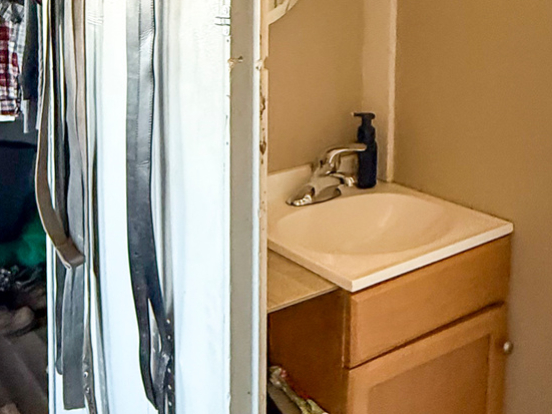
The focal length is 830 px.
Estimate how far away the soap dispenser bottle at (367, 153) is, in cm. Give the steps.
Endpoints: (365, 111), (368, 188)
Actual size ~ 18.7 cm
Apparent size = sqrt((368 - 365)**2 + (188 - 111)**2) = 77 px
Distance from the camera = focal length * actual size / apparent size = 830 * 18.7 / 77 = 201.6 cm
